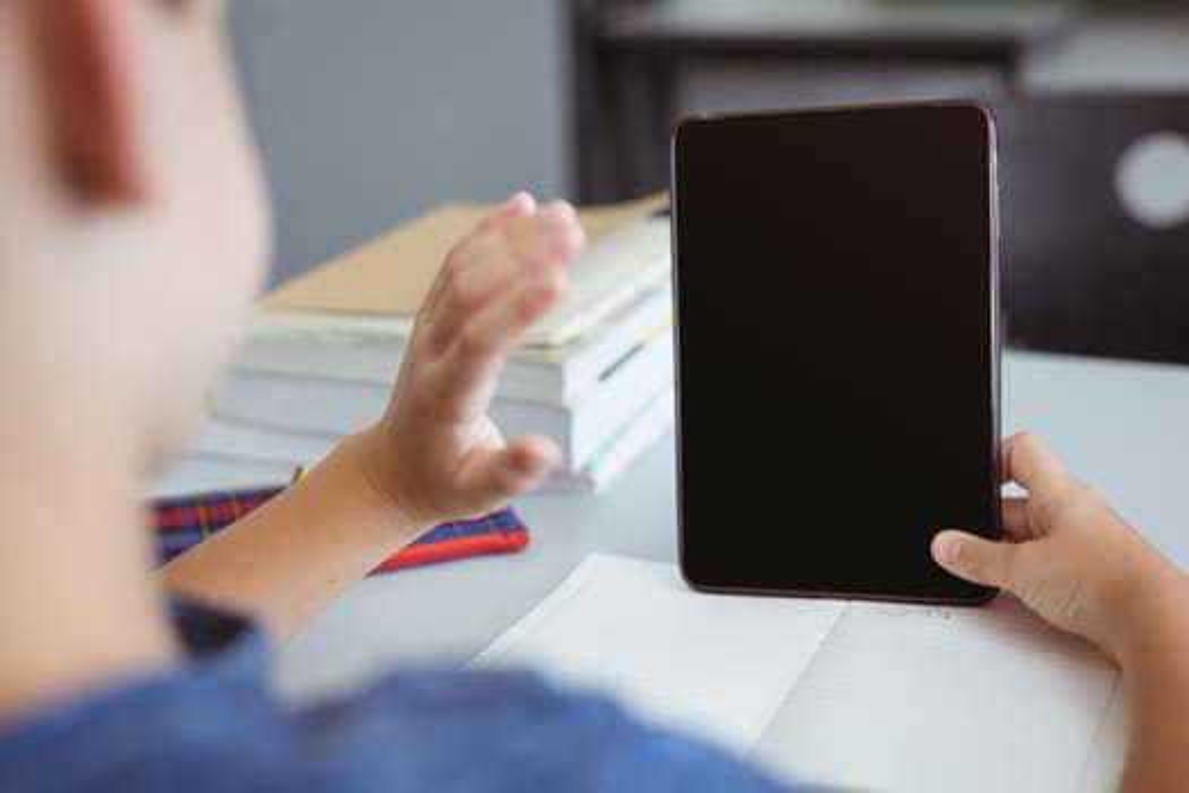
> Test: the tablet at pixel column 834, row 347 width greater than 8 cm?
Yes.
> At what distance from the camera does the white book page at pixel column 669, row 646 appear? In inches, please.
The white book page at pixel column 669, row 646 sits about 39.5 in away.
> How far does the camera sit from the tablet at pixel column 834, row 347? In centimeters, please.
The depth is 103.3 cm.
